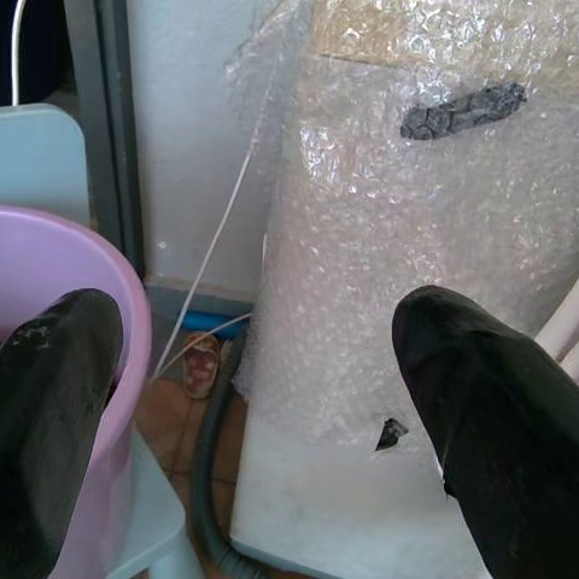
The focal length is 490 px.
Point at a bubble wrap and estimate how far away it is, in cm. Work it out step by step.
Pixel: (492, 211)
Endpoints: (268, 238), (571, 284)
Size in pixels = √((571 - 268)² + (284 - 238)²) = 306 px
Real size ≈ 18.1 cm
Depth = focal length × real size / size in pixels = 490 × 18.1 / 306 = 29.0 cm
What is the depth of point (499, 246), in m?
0.27
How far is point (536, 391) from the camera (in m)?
0.06
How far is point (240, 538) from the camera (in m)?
0.75
